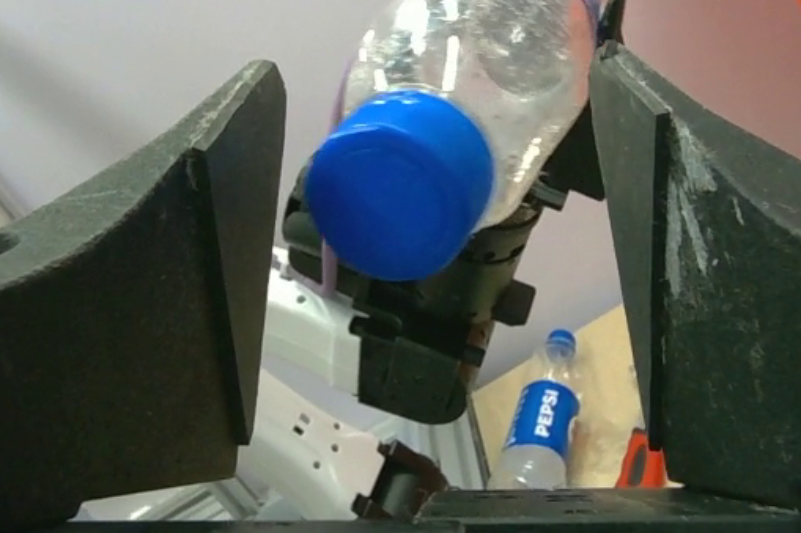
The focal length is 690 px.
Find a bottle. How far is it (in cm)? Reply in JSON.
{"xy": [532, 464], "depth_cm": 56.2}
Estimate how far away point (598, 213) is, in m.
0.768
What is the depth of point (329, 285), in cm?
35.1
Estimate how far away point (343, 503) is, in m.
0.449
